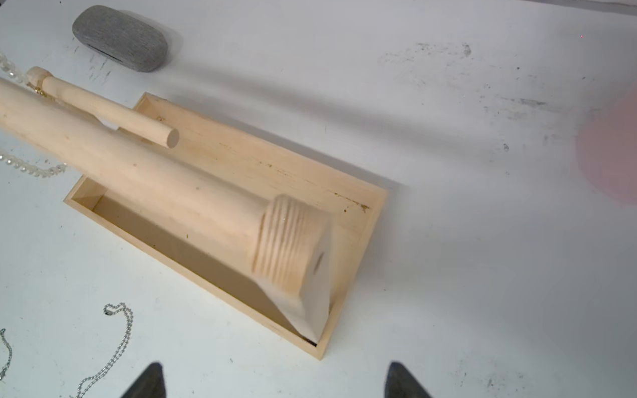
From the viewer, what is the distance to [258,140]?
375 mm

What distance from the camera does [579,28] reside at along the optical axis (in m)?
0.449

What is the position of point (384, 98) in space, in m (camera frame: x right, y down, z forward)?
(0.075, -0.112, 0.414)

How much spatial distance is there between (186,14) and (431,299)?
1.587 feet

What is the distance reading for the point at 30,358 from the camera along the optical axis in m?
0.300

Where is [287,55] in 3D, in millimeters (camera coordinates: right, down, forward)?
(-43, -179, 443)

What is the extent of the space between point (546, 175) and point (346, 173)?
0.635ft

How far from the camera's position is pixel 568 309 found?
326 millimetres

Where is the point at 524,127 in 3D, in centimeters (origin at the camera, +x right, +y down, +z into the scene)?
(21.4, -7.2, 39.6)

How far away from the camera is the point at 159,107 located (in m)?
0.376

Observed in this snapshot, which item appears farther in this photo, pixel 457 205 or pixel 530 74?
pixel 530 74

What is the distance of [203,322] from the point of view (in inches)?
12.44

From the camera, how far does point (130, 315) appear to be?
1.041 feet

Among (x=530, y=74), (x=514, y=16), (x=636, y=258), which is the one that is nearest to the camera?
(x=636, y=258)

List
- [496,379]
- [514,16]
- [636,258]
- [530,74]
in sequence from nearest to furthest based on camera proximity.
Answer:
1. [496,379]
2. [636,258]
3. [530,74]
4. [514,16]

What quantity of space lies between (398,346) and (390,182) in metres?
0.148

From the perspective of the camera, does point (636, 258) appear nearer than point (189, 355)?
No

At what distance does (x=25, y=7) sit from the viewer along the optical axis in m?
0.503

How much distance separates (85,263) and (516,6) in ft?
1.954

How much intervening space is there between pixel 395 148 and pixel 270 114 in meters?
0.150

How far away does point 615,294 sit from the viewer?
0.331 m

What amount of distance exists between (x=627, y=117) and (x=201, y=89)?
1.409 ft

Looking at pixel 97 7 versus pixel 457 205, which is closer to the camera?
pixel 457 205
